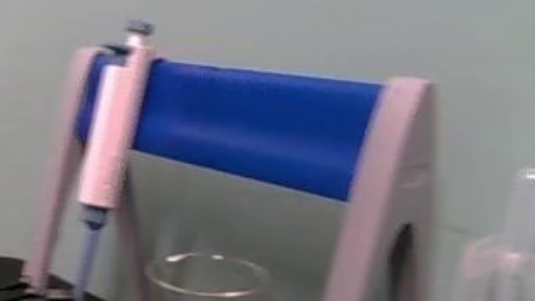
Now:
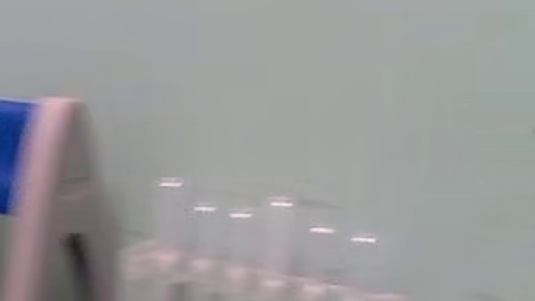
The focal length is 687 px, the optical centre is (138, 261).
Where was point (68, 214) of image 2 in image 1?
[407, 203]
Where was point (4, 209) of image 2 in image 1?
[343, 193]
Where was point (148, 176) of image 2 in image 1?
[480, 167]
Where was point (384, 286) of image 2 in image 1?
out of view
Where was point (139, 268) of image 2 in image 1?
[480, 266]
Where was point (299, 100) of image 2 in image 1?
out of view
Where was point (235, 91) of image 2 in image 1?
out of view
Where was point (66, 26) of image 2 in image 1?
[397, 4]
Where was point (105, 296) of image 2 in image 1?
[420, 292]
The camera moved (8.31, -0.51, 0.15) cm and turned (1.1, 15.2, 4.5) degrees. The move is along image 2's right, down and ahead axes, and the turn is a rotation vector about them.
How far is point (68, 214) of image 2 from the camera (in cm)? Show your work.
Match in image 1: (407, 203)
Lens distortion: small
Corrected for the turn = (407, 203) rotated by (-1.1, -15.2, -4.5) degrees = (208, 207)
Shift in x = 208 - 68 = 140 px
Pixels from centre = 208 - 138 = 70 px
Depth = (focal length × move right - pixels from centre × move ahead) / shift = (687 × 8.31 - 70 × 0.15) / 140 = (5708.97 - 10.5) / 140 = 5698.47 / 140 = 40.7 cm
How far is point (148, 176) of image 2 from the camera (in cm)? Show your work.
Match in image 1: (480, 167)
Lens distortion: small
Corrected for the turn = (480, 167) rotated by (-1.1, -15.2, -4.5) degrees = (268, 171)
Shift in x = 268 - 148 = 120 px
Pixels from centre = 268 - 138 = 130 px
Depth = (focal length × move right - pixels from centre × move ahead) / shift = (687 × 8.31 - 130 × 0.15) / 120 = (5708.97 - 19.5) / 120 = 5689.47 / 120 = 47.4 cm
